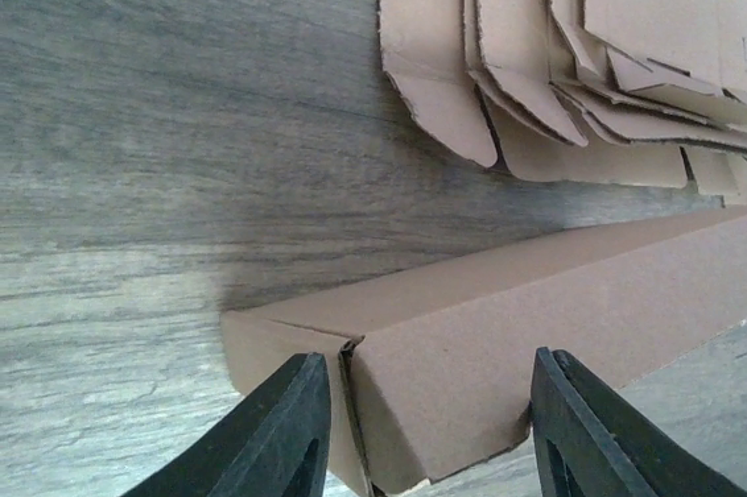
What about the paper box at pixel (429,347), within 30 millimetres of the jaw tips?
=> yes
